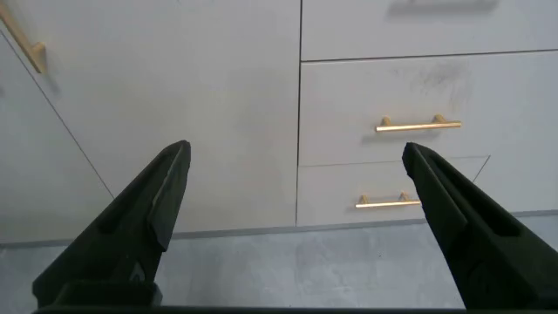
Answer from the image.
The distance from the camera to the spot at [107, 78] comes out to 452 millimetres.
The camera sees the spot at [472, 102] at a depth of 548 millimetres.
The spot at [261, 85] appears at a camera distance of 484 millimetres.
